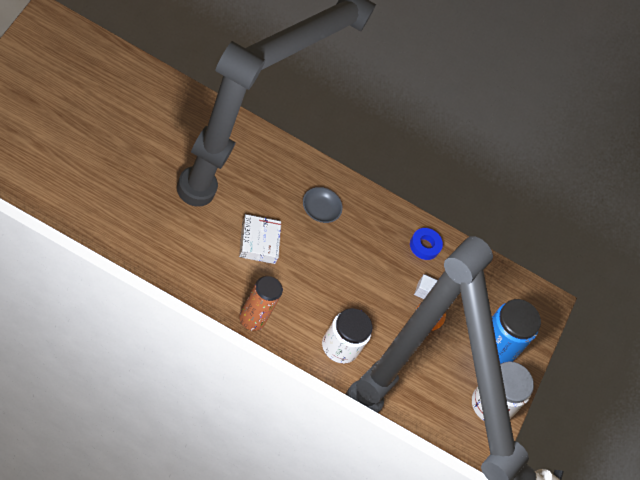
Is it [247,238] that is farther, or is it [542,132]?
[542,132]

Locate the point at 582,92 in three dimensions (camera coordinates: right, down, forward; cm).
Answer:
(77.8, -43.7, 474.3)

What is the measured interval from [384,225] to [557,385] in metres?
1.126

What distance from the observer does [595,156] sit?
15.205 feet

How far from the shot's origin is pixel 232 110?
2845 mm

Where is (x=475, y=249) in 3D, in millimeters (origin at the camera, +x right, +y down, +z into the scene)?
(250, 15, 2568)

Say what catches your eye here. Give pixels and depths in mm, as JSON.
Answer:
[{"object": "bowl", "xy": [322, 205], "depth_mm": 3258}, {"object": "block", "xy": [424, 286], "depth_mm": 3195}]

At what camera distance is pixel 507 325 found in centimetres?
309.2

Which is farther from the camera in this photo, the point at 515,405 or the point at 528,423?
the point at 528,423

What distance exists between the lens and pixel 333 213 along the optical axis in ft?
10.675

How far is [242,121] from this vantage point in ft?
10.861

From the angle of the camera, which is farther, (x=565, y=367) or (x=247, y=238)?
(x=565, y=367)

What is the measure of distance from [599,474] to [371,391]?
1.351m

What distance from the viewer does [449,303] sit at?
2672mm

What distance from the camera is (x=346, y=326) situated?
3021 mm

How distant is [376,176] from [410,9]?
0.617m

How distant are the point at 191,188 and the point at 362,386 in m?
0.533

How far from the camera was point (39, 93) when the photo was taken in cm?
320.3
